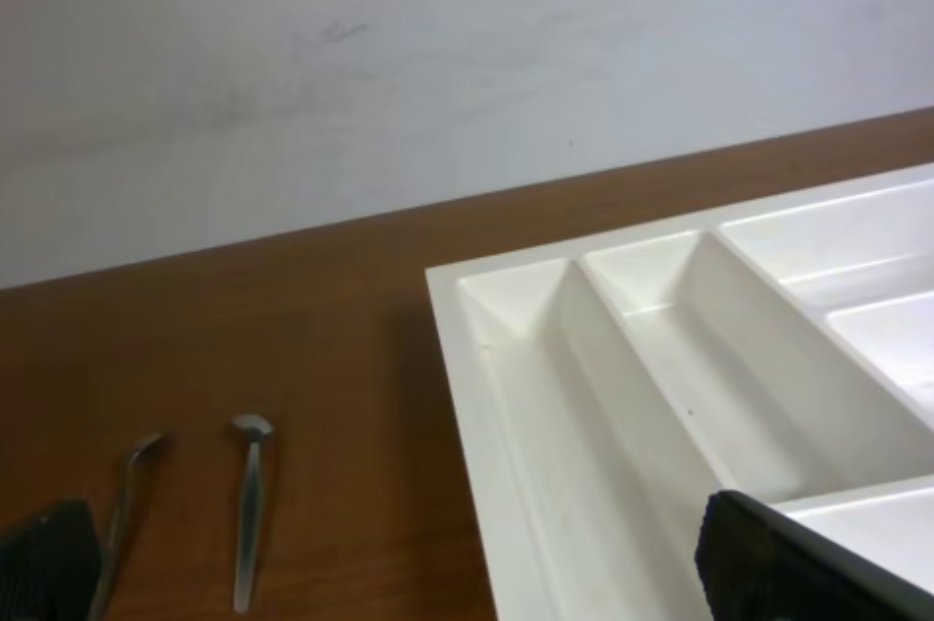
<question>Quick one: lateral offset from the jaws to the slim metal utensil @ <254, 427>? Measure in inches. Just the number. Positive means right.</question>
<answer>-3.6</answer>
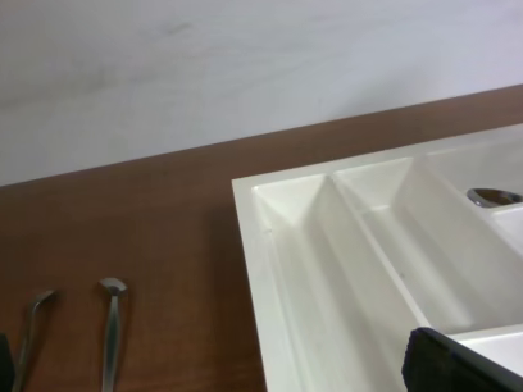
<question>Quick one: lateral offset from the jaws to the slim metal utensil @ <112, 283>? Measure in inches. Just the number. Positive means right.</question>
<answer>-3.7</answer>
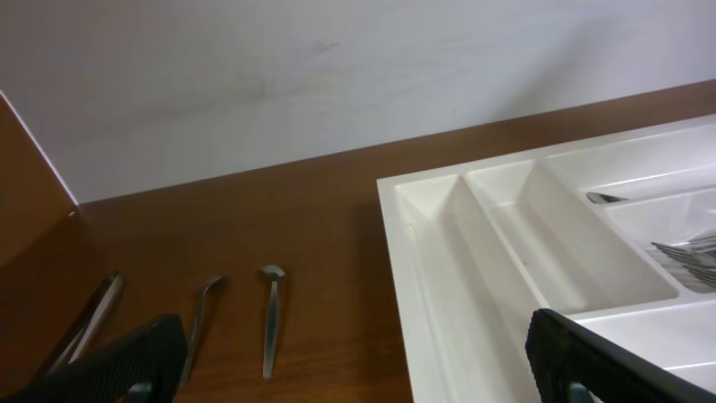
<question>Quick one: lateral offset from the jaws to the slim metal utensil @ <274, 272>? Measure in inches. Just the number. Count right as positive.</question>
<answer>-3.6</answer>
